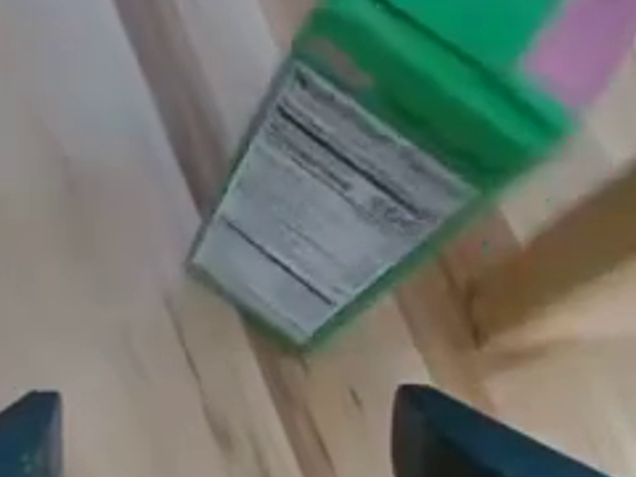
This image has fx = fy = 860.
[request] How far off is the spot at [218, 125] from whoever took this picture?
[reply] Estimated at 0.254m.
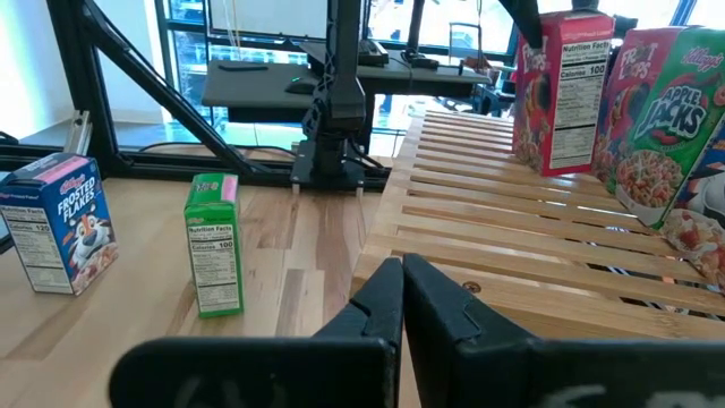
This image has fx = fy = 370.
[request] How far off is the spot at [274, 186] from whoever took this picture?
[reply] Estimated at 0.627m.
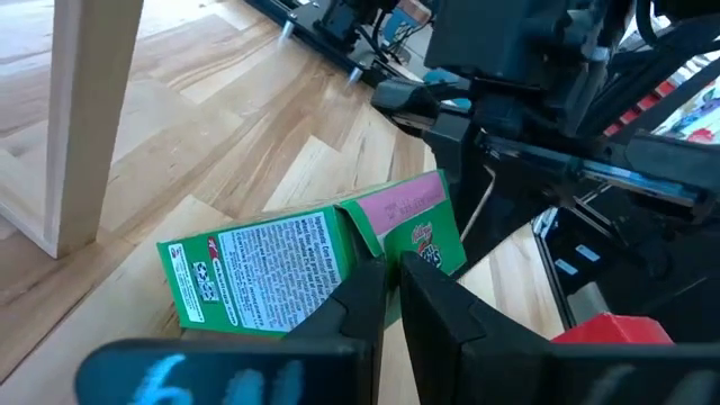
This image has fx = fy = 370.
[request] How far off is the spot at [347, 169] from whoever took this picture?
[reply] Estimated at 0.348m.
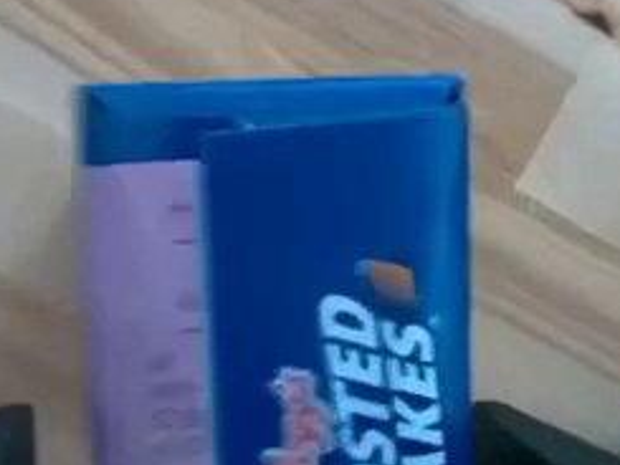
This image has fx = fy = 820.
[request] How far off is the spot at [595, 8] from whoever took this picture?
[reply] Estimated at 0.226m.
